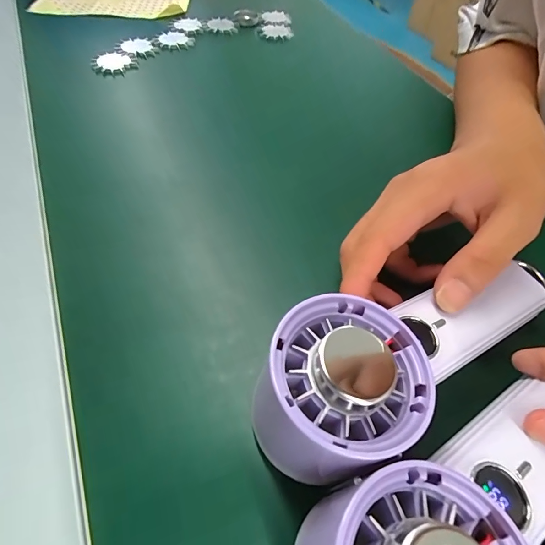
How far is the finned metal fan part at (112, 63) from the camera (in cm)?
35.7
